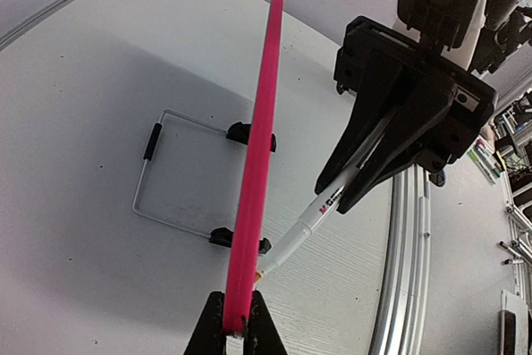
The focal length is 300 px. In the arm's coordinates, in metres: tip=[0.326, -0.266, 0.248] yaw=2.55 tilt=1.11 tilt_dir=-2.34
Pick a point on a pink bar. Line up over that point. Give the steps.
Pink bar: at (255, 182)
Going straight down, the gripper lands at: (162, 323)
Error right in the image ≈ -0.008 m, after correcting for the viewing angle (in raw pixels, the point is right of the landing spot)
Error up in the image ≈ 0.026 m
Image right, in the arm's axes = (cos(yaw), sin(yaw)) = (cos(2.55), sin(2.55)) = (-0.830, 0.558)
Image up, in the arm's axes = (-sin(yaw), cos(yaw)) = (-0.558, -0.830)
Move = error right × image right + error up × image up = -0.008 × (-0.830, 0.558) + 0.026 × (-0.558, -0.830) = (-0.008, -0.026) m
Goal = tip + move = (0.326, -0.266) + (-0.008, -0.026) = (0.318, -0.292) m
Length of the move = √((-0.008)² + (-0.026)²) = 0.027 m
Lined up before moving (within 0.02 m)? 0.027 ≥ 0.02, so no
